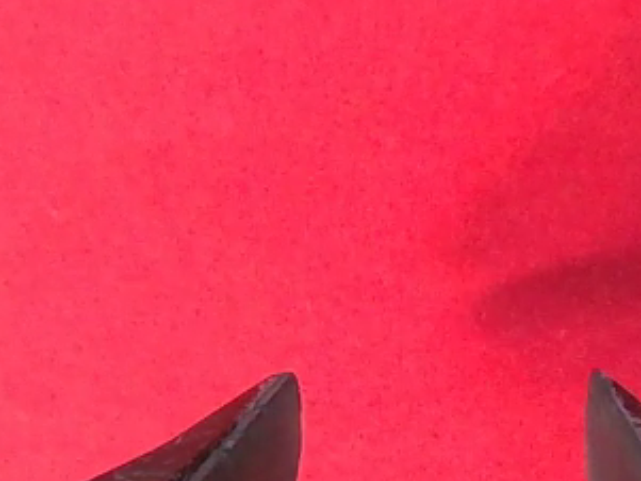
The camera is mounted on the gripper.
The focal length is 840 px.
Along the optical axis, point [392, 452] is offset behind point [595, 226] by 0.037 m.
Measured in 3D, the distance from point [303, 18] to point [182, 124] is 0.039 m.
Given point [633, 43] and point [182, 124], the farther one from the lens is point [182, 124].
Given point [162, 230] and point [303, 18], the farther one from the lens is point [162, 230].
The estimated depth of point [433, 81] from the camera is 0.165 m.
